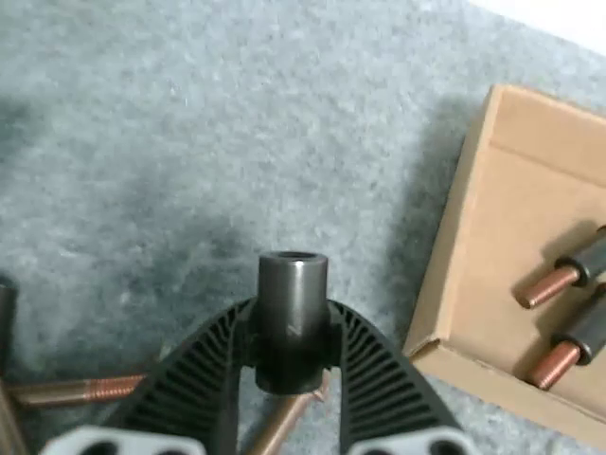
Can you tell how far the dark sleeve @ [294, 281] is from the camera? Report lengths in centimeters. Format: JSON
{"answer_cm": 11.2}
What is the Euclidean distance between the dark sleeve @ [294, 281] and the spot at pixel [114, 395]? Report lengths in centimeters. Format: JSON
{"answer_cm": 10.2}
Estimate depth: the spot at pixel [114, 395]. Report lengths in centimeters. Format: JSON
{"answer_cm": 16.4}
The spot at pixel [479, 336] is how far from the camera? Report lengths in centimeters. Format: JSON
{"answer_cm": 19.7}
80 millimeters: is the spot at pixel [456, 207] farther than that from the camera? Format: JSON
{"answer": true}
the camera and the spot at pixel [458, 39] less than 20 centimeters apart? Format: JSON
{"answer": false}
